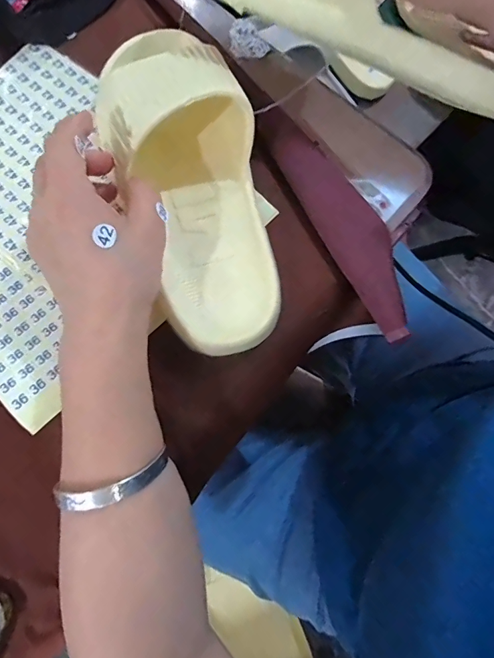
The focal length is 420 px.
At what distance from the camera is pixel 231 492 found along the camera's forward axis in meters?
0.475

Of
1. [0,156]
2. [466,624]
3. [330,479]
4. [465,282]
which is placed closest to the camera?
[466,624]

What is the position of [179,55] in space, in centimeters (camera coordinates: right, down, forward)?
(-4.8, -19.3, 27.7)

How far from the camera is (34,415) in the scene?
269 millimetres

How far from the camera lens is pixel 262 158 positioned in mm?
316

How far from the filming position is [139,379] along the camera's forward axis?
0.238 meters

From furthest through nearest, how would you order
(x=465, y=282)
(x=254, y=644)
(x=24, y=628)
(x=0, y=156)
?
(x=465, y=282), (x=254, y=644), (x=0, y=156), (x=24, y=628)

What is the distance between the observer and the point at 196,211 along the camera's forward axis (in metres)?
0.288

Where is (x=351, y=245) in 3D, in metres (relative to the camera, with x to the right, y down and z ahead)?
(0.073, -0.060, 0.298)

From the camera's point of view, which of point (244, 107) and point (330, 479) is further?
point (330, 479)

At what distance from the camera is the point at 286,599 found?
47.0 centimetres

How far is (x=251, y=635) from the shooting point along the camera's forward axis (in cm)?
58.6

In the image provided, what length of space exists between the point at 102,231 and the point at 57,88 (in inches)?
7.76

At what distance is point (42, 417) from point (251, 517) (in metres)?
0.280

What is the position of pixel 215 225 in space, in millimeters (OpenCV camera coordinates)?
(-22, -72, 284)

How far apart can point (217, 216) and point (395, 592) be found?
236 millimetres

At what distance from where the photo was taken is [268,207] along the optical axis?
31.2 cm

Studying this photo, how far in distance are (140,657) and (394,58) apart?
0.372m

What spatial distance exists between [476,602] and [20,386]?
0.268 metres

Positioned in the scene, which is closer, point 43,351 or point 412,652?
point 412,652

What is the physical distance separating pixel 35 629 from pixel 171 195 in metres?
0.281

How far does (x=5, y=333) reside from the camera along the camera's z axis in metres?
0.281

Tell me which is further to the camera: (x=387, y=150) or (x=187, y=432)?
(x=387, y=150)
